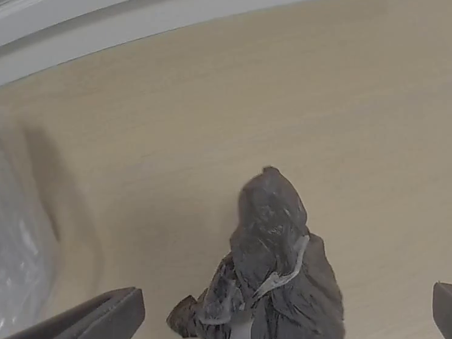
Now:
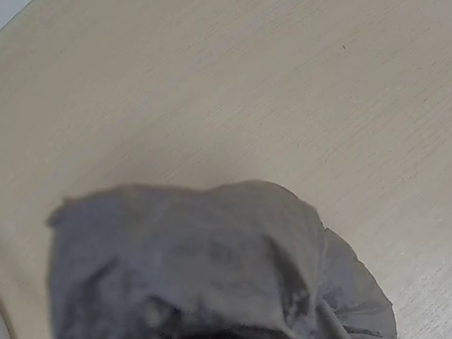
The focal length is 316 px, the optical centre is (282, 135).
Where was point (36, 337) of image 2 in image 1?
[76, 260]
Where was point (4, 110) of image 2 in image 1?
[107, 107]
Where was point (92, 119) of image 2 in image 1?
[173, 143]
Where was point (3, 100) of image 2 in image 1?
[108, 99]
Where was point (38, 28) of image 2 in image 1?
[150, 61]
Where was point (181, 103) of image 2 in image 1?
[234, 158]
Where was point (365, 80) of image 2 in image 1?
[347, 185]
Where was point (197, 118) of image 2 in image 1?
[241, 171]
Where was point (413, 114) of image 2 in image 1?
[367, 214]
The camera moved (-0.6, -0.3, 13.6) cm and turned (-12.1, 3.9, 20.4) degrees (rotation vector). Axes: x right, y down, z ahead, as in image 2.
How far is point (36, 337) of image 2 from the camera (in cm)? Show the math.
Match in image 1: (76, 260)
Lens distortion: too large to triangulate
Estimated depth ≈ 17.7 cm
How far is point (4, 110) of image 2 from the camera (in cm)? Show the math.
Match in image 1: (107, 107)
Lens distortion: too large to triangulate
Estimated depth ≈ 25.9 cm
